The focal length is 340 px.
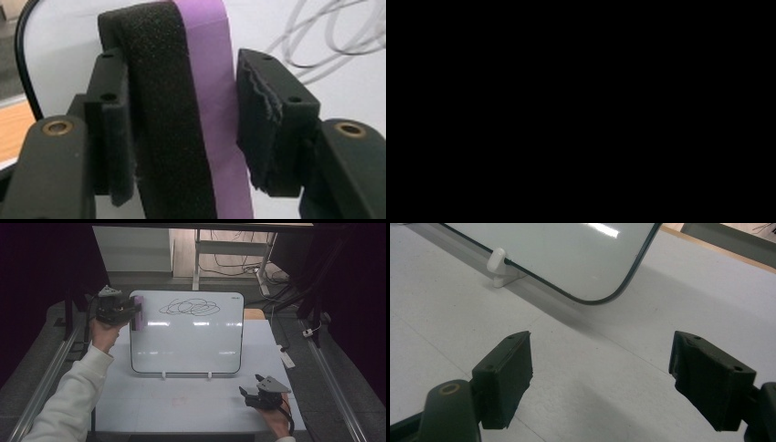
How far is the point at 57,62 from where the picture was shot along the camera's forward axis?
13.8 cm

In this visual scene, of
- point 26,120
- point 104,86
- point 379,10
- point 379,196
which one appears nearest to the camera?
point 379,196

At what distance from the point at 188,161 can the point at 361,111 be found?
0.17 m

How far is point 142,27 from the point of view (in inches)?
4.03

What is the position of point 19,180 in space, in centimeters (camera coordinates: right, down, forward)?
(-3.1, 1.3, 5.9)

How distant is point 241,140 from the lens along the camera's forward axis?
114 mm

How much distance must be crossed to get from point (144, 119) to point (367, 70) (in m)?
0.18

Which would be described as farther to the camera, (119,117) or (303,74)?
(303,74)

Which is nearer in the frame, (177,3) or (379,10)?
(177,3)

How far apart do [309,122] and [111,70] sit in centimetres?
5.4

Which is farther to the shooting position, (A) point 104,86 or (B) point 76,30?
(B) point 76,30

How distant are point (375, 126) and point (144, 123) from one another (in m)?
0.20

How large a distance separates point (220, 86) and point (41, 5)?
78 millimetres

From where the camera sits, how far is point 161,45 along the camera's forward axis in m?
0.11

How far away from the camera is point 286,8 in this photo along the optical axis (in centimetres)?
19.5

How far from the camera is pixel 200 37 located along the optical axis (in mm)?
110

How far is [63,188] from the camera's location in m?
0.06

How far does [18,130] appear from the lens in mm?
400

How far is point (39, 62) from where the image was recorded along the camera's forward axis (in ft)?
0.44

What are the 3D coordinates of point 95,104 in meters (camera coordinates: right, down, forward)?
(-0.023, -0.001, 0.078)

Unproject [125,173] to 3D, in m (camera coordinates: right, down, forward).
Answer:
(-0.017, 0.016, 0.083)

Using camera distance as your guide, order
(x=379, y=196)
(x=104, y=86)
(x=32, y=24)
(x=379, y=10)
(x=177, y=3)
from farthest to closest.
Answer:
(x=379, y=10) → (x=32, y=24) → (x=177, y=3) → (x=104, y=86) → (x=379, y=196)

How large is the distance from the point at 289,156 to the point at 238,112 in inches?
1.25
